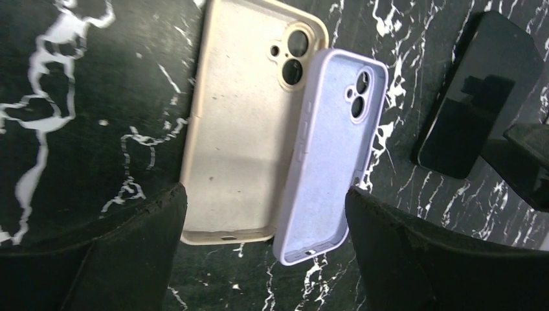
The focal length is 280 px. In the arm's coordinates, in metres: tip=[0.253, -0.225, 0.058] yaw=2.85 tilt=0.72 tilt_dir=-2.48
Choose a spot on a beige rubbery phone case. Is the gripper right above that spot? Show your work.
Beige rubbery phone case: pixel (246, 129)
Going straight down, the gripper lands at: (238, 169)
Error right in the picture ≈ 0.006 m
Error up in the picture ≈ 0.025 m
Picture right, in the arm's axes = (cos(yaw), sin(yaw)) = (cos(2.85), sin(2.85)) = (-0.958, 0.287)
Picture up, in the arm's axes = (-sin(yaw), cos(yaw)) = (-0.287, -0.958)
Move = error right · picture right + error up · picture up = 0.006 · (-0.958, 0.287) + 0.025 · (-0.287, -0.958) = (-0.013, -0.022) m
Target = tip + move = (0.253, -0.225) + (-0.013, -0.022) = (0.240, -0.247) m
Distance to move = √((-0.013)² + (-0.022)²) = 0.026 m
Lined up (within 0.02 m)? 0.026 ≥ 0.02, so no
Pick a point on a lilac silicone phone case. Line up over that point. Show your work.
Lilac silicone phone case: pixel (330, 155)
Going straight down, the gripper lands at: (238, 169)
Error right in the picture ≈ 0.068 m
Error up in the picture ≈ 0.002 m
Picture right, in the arm's axes = (cos(yaw), sin(yaw)) = (cos(2.85), sin(2.85)) = (-0.958, 0.287)
Picture up, in the arm's axes = (-sin(yaw), cos(yaw)) = (-0.287, -0.958)
Move = error right · picture right + error up · picture up = 0.068 · (-0.958, 0.287) + 0.002 · (-0.287, -0.958) = (-0.066, 0.018) m
Target = tip + move = (0.253, -0.225) + (-0.066, 0.018) = (0.187, -0.207) m
Distance to move = √((-0.066)² + 0.018²) = 0.068 m
Lined up to begin with (within 0.02 m)? 0.068 ≥ 0.02, so no
